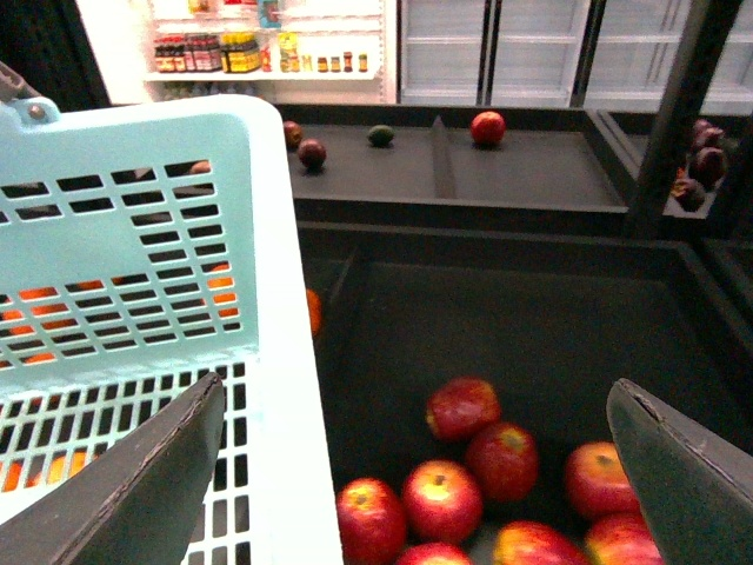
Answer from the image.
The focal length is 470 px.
Is the breadth of the lone red fruit smaller than 5 cm?
1. Yes
2. No
-> 2
If you measured straight from the lone red fruit near (490,126) to the pale turquoise basket near (154,236) with a ruler, what would you get?
1. 68.9 cm
2. 108.0 cm
3. 28.0 cm
4. 43.9 cm
-> 2
quick check: the pale turquoise basket or the lone red fruit closer to cam?
1. the lone red fruit
2. the pale turquoise basket
-> 2
